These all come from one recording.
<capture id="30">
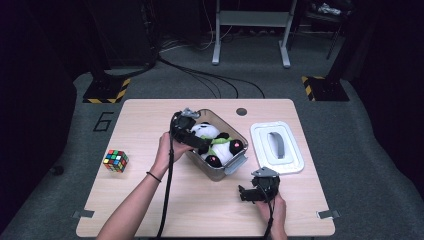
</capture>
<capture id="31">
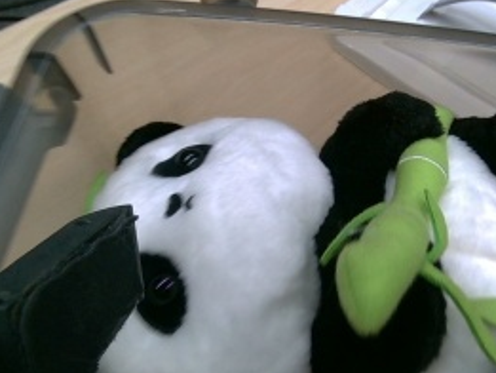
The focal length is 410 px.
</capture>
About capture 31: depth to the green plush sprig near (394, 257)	3.9 inches.
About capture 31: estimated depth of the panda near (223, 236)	5.1 inches.
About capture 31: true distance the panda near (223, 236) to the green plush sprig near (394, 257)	2.1 inches.
